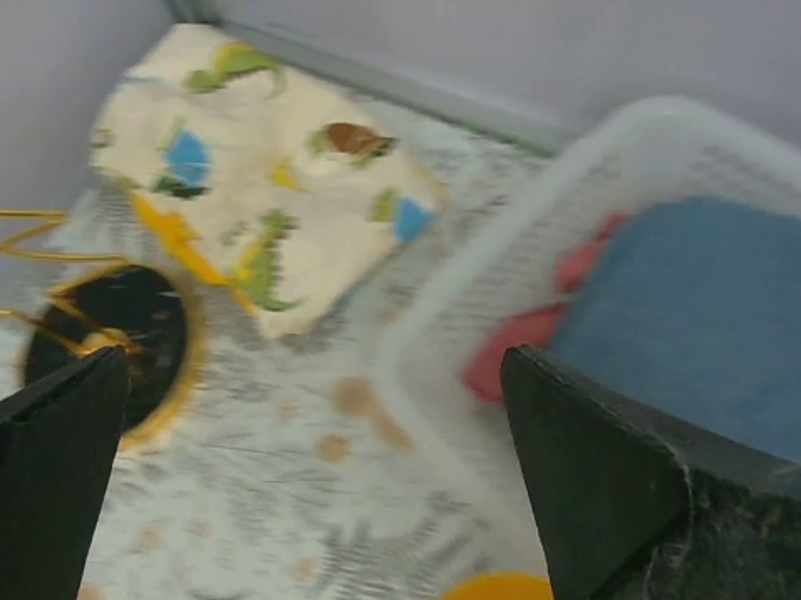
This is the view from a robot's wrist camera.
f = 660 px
With pixel columns counted from the left edge, is the centre column minus the white basket at pixel (666, 150)'s column negative or positive?
A: negative
B: positive
A
In an unaltered print of this photo, which half, right or left, should you tell a friend to check for the part of the white basket at pixel (666, 150)?
A: right
B: left
A
A puck slides from the dinosaur-print cloth at pixel (258, 175) horizontally toward the right border of the image. Will it go over the image's central vertical line?
A: yes
B: no
A
